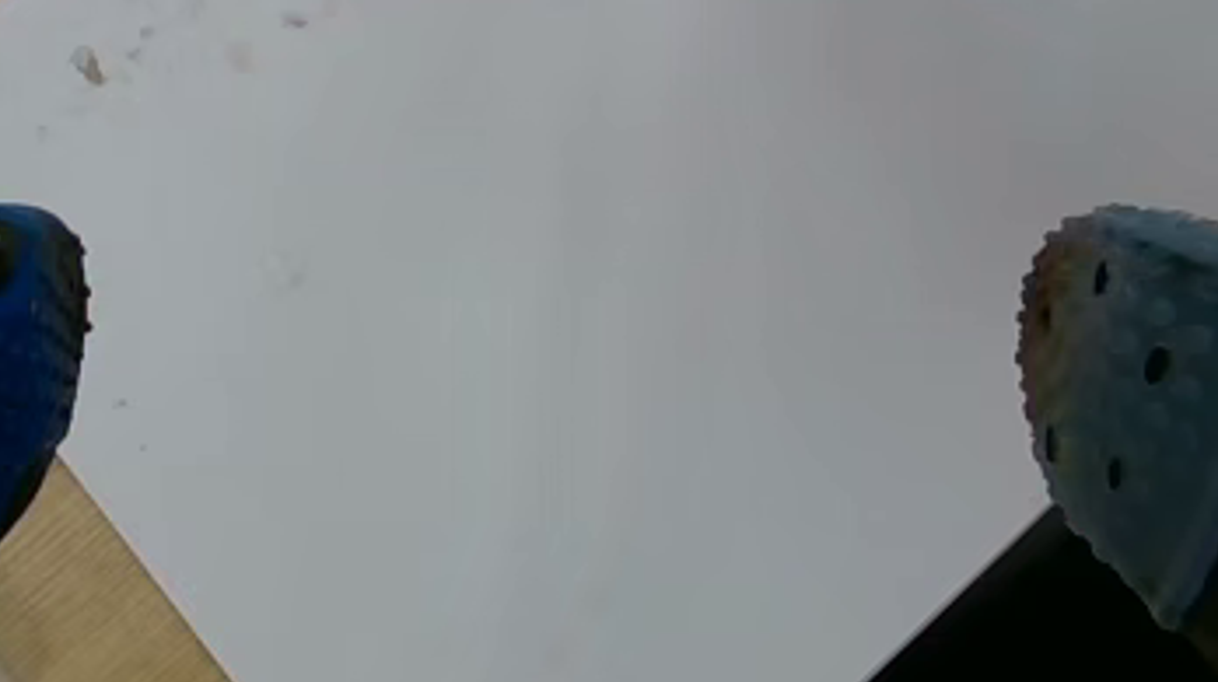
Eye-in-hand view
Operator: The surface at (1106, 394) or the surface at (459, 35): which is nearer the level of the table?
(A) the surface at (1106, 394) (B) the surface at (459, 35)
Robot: (B) the surface at (459, 35)
